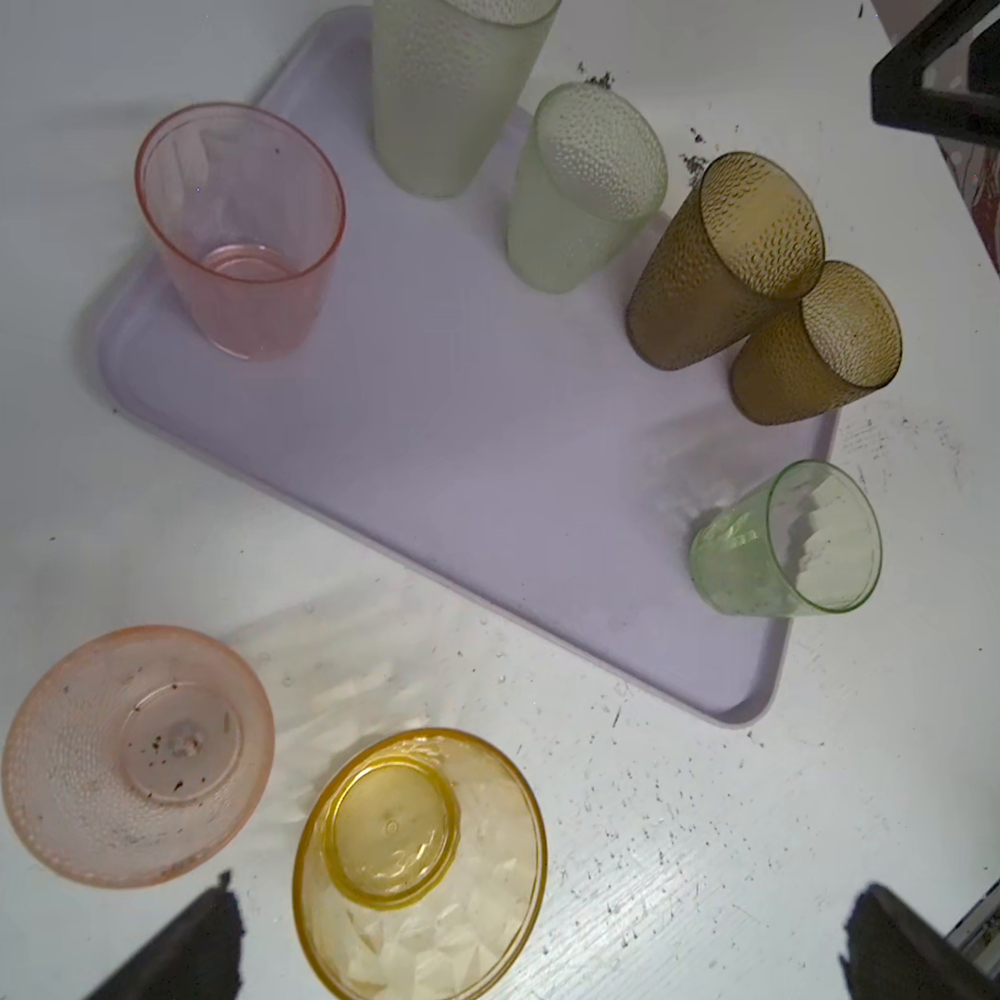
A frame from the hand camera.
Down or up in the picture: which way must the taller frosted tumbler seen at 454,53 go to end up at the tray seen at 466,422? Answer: Down
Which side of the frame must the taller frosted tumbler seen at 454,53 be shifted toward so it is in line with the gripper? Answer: Right
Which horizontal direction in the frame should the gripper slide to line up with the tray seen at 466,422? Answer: Left
